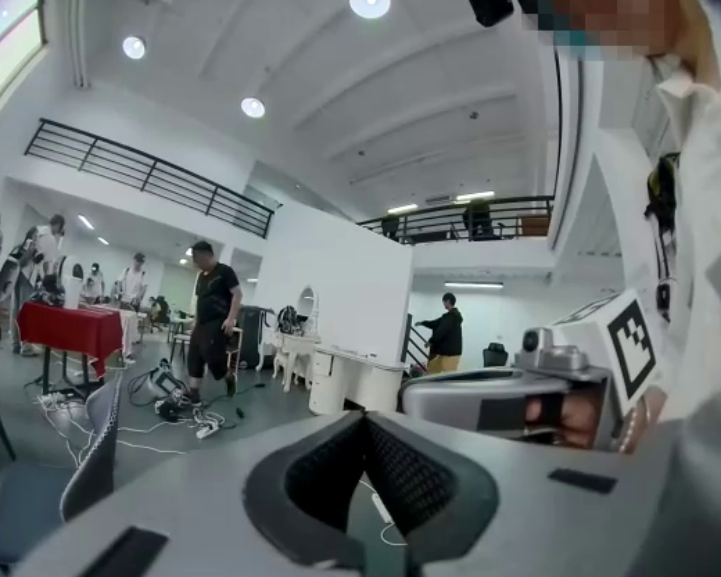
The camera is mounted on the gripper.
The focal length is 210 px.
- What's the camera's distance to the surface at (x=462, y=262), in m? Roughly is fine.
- 3.73 metres
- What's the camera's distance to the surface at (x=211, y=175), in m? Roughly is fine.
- 4.08 metres
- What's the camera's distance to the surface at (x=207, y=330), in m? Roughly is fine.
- 1.65 metres
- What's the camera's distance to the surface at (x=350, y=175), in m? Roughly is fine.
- 7.13 metres
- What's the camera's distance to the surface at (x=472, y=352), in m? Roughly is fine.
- 4.02 metres
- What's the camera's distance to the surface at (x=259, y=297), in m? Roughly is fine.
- 4.48 metres
